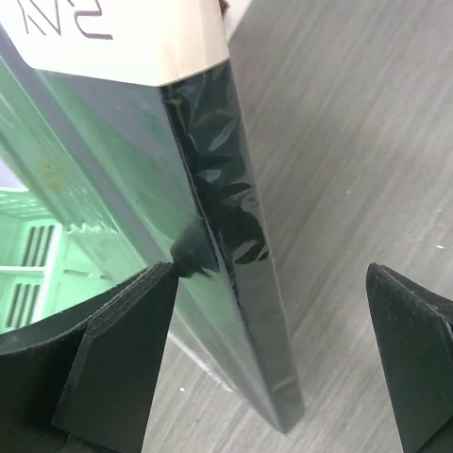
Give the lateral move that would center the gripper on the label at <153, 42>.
2.3 centimetres left.
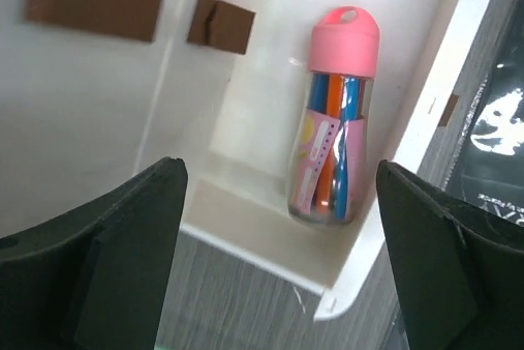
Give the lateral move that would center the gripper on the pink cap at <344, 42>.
3.6 centimetres right.
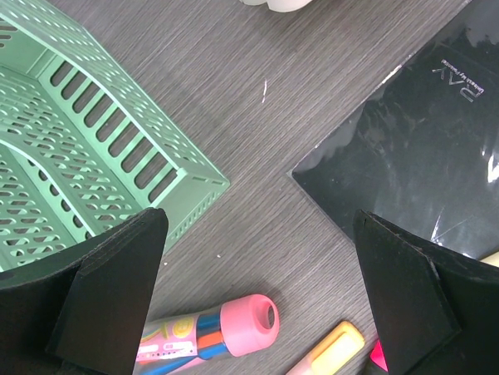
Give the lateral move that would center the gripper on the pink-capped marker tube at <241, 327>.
1.6 centimetres left.
